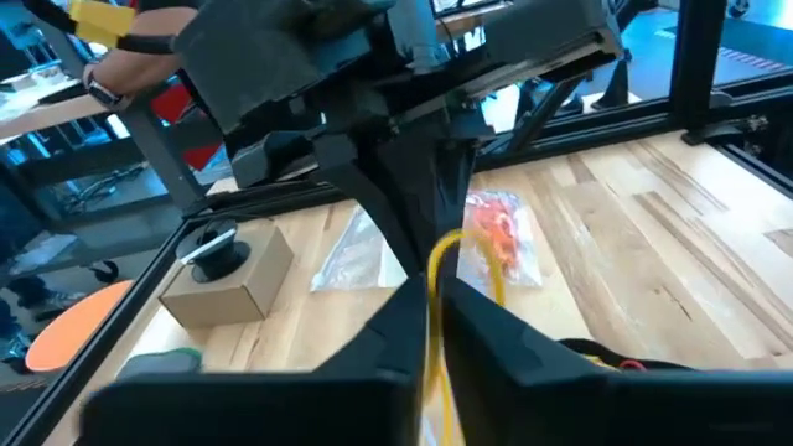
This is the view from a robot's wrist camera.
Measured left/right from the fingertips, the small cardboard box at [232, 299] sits 7.2in to the left.
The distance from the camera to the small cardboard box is 16.3in.
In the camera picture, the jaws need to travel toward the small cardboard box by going down.
